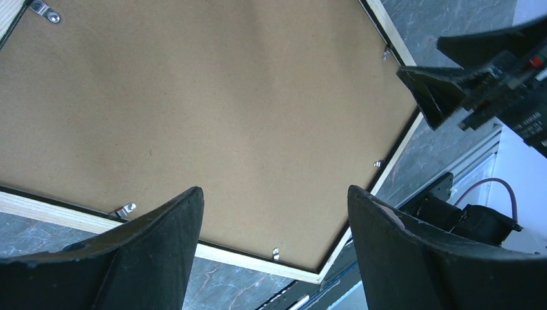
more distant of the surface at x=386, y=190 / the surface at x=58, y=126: The surface at x=386, y=190.
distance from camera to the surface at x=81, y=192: 227 millimetres.
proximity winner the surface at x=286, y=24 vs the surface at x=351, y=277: The surface at x=286, y=24.
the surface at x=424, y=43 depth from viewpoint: 395 millimetres.
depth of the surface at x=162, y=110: 239 millimetres.
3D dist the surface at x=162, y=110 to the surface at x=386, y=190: 380 millimetres.
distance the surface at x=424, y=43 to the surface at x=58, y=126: 440 millimetres.
